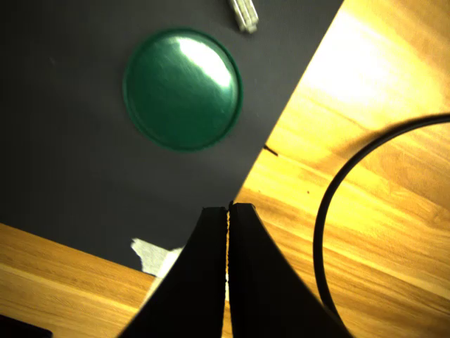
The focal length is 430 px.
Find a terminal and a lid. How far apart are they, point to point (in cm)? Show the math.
Terminal: at (244, 13), depth ≈ 26.7 cm
Lid: at (182, 89), depth ≈ 28.7 cm
Gap across the image ≈ 5.9 cm
Depth gap = 28.7 - 26.7 = 2.0 cm
Straight-line distance = √(gap across the image² + depth gap²) = √(5.9² + 2.0²) = 6.2 cm
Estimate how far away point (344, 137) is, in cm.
30.5
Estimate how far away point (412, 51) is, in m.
0.29
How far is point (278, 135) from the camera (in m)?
0.30
